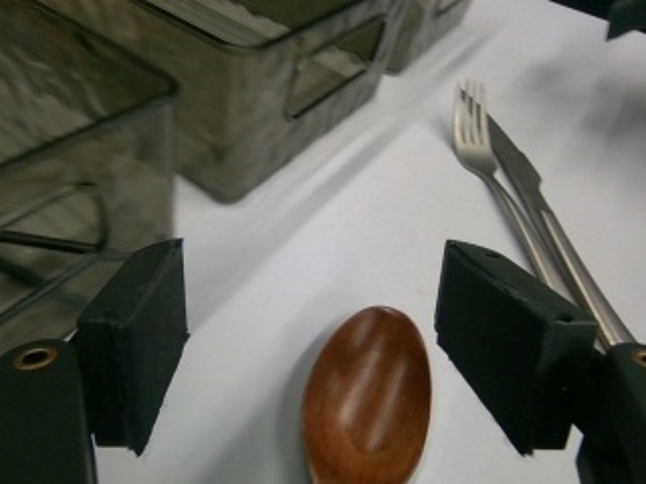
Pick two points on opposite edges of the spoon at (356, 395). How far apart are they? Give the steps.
Real span ≈ 4.3 cm
Opposite edges: (305, 395), (431, 395)
Span in pixels = 431 - 305 = 126 px
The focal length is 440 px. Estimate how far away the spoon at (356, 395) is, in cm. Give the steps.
Depth = focal length · real span / span in pixels = 440 · 4.3 / 126 = 15.0 cm
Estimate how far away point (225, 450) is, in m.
0.14
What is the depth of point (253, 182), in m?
0.21
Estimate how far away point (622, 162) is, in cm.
28.2
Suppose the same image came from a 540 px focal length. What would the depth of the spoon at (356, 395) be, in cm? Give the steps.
Depth = focal length · real span / span in pixels = 540 · 4.3 / 126 = 18.4 cm
